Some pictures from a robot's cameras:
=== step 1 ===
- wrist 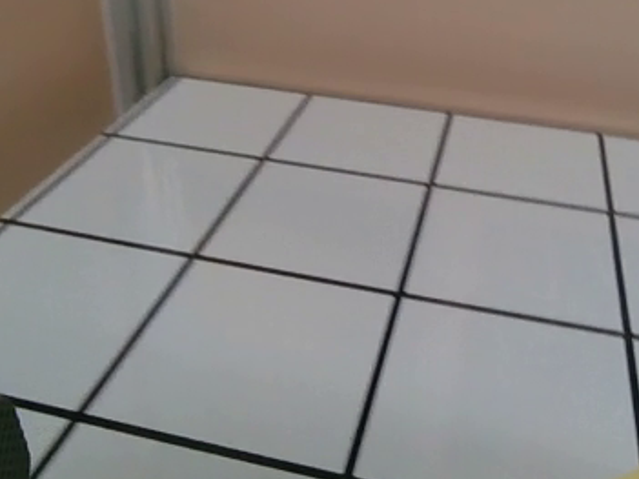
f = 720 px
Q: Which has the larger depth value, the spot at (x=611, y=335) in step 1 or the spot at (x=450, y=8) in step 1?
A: spot at (x=450, y=8) in step 1
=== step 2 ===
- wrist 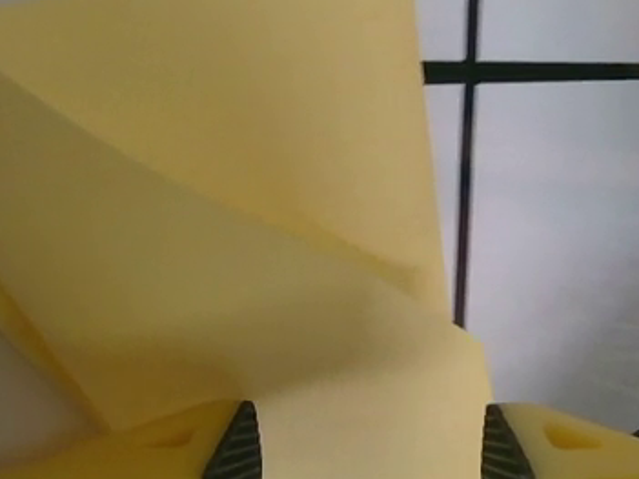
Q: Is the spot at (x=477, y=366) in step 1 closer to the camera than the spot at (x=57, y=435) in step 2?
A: No
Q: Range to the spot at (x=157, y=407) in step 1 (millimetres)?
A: 274
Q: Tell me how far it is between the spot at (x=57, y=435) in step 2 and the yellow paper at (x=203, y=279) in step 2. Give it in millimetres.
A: 24
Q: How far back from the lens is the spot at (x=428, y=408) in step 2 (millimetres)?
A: 126
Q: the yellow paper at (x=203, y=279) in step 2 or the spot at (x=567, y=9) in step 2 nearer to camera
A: yellow paper at (x=203, y=279) in step 2
